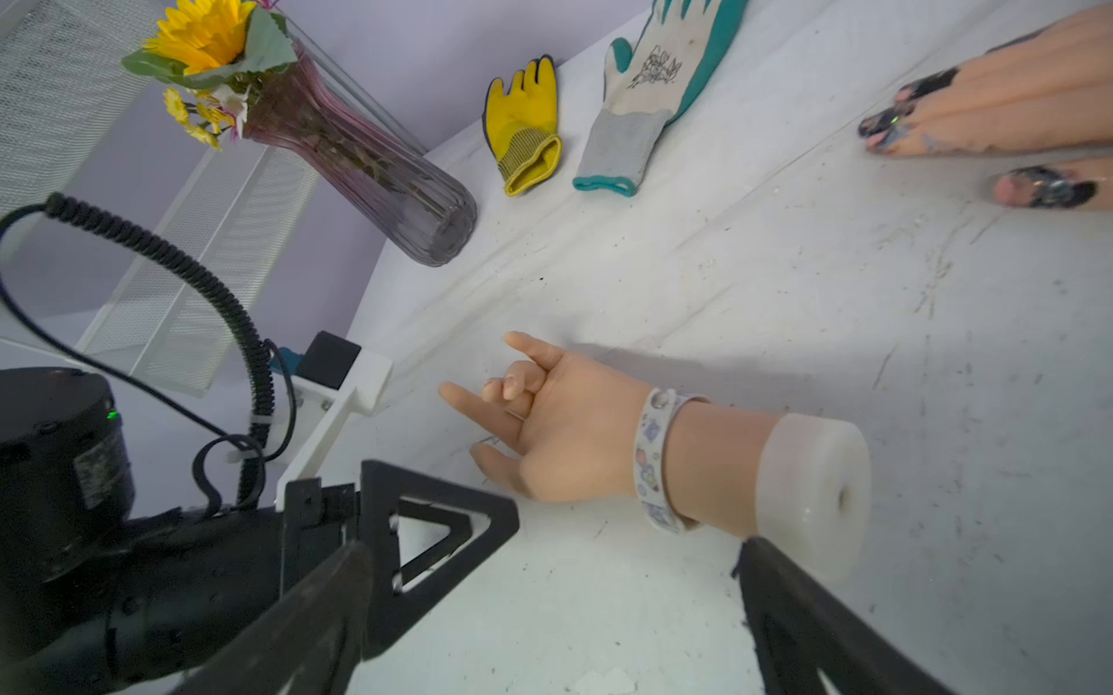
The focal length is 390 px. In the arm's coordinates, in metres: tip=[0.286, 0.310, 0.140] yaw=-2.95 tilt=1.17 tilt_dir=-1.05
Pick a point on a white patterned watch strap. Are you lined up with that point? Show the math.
White patterned watch strap: at (662, 403)
Where the gripper would land if lowered straight down: (721, 591)
Gap right in the picture ≈ 0.008 m (measured in the arm's xy plane; from this camera angle, the point appears left of the landing spot)
Gap up in the picture ≈ 0.063 m
Picture right, in the arm's axes = (cos(yaw), sin(yaw)) = (cos(-2.95), sin(-2.95)) = (-0.982, -0.190)
Picture up, in the arm's axes = (-sin(yaw), cos(yaw)) = (0.190, -0.982)
Move = gap right * picture right + gap up * picture up = 0.008 * (-0.982, -0.190) + 0.063 * (0.190, -0.982) = (0.004, -0.063) m
Goal = tip + move = (0.286, 0.310) + (0.004, -0.063) = (0.290, 0.247) m
Length of the move = sqrt(0.004^2 + (-0.063)^2) = 0.063 m
Lined up (within 0.02 m)? 0.063 >= 0.02, so no
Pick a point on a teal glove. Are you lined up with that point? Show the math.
Teal glove: at (690, 30)
Where the gripper would land if lowered straight down: (721, 591)
Gap right in the picture ≈ 0.074 m (measured in the arm's xy plane; from this camera angle, the point appears left of the landing spot)
Gap up in the picture ≈ 0.370 m
Picture right, in the arm's axes = (cos(yaw), sin(yaw)) = (cos(-2.95), sin(-2.95)) = (-0.982, -0.190)
Picture up, in the arm's axes = (-sin(yaw), cos(yaw)) = (0.190, -0.982)
Move = gap right * picture right + gap up * picture up = 0.074 * (-0.982, -0.190) + 0.370 * (0.190, -0.982) = (-0.002, -0.377) m
Goal = tip + move = (0.286, 0.310) + (-0.002, -0.377) = (0.284, -0.067) m
Length of the move = sqrt((-0.002)^2 + (-0.377)^2) = 0.377 m
Lined up (within 0.02 m)? 0.377 >= 0.02, so no
